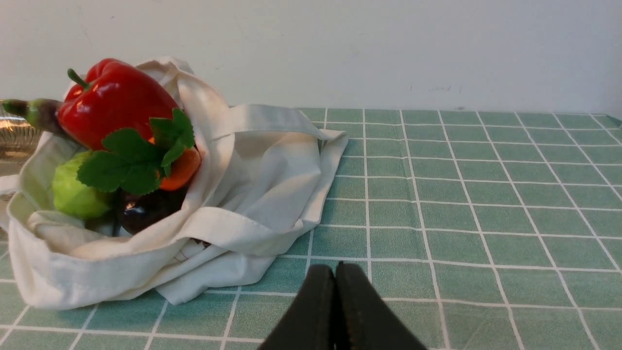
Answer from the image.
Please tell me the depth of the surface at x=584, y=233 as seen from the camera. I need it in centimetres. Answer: 43.2 centimetres from the camera.
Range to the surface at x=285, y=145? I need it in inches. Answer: Approximately 18.4 inches.
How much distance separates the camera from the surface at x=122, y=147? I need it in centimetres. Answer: The surface at x=122, y=147 sits about 27.0 centimetres away.
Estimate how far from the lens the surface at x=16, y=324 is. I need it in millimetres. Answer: Around 313 millimetres.
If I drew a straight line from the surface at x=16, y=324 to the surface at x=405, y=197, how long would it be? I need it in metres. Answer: About 0.355 metres apart.
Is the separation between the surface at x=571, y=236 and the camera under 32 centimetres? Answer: No.
